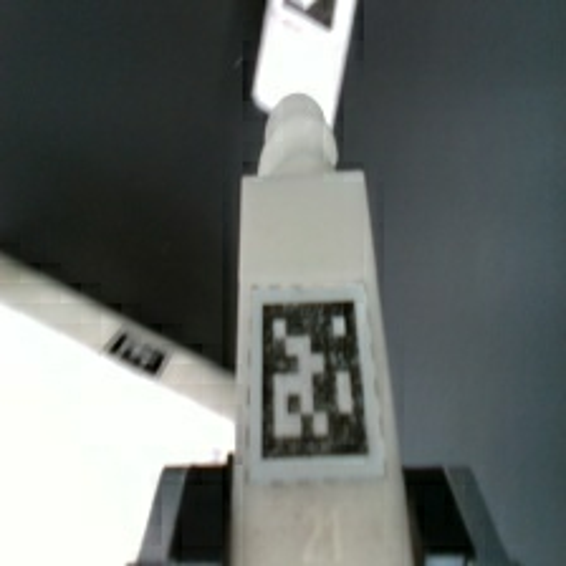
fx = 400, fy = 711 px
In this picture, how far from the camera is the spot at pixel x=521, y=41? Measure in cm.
approximately 18.0 cm
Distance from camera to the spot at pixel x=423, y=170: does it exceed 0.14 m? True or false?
true
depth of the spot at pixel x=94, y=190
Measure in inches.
approximately 7.2 in
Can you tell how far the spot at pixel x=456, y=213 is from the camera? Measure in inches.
approximately 7.4 in
